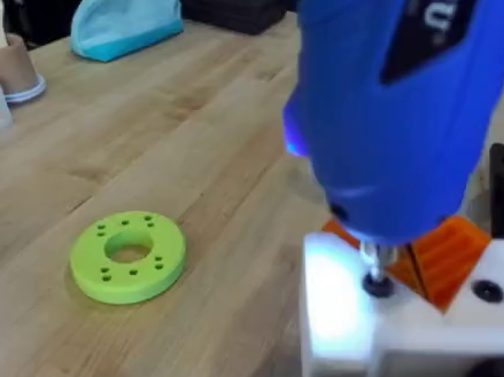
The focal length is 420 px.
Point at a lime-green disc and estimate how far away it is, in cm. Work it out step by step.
Location: (117, 282)
Opposite edges: (70, 257), (184, 257)
Apparent span = 184 - 70 = 114 px
Actual span ≈ 8.6 cm
Depth = focal length * actual span / apparent span = 420 * 8.6 / 114 = 31.7 cm
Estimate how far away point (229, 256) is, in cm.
36.8
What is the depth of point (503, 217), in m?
0.431
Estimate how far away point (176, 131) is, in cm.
51.8
